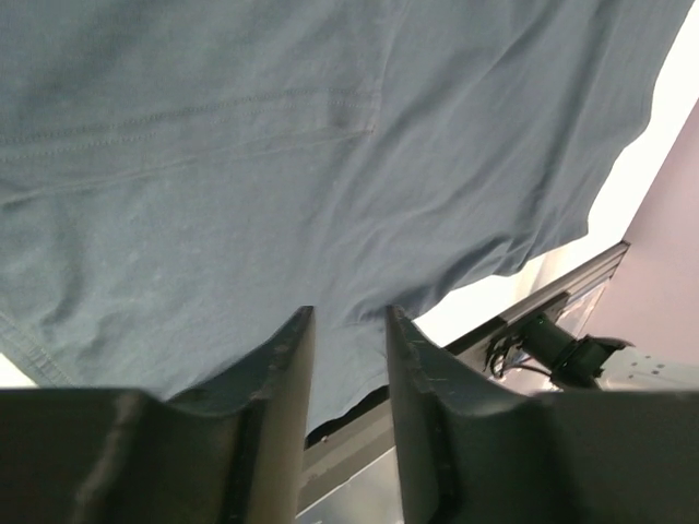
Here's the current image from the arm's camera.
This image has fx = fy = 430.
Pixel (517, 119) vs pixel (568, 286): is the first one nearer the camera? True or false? True.
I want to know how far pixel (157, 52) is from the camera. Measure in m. 0.164
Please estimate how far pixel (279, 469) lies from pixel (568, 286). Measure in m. 0.708
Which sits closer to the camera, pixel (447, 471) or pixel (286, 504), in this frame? pixel (447, 471)
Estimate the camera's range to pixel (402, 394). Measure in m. 0.095
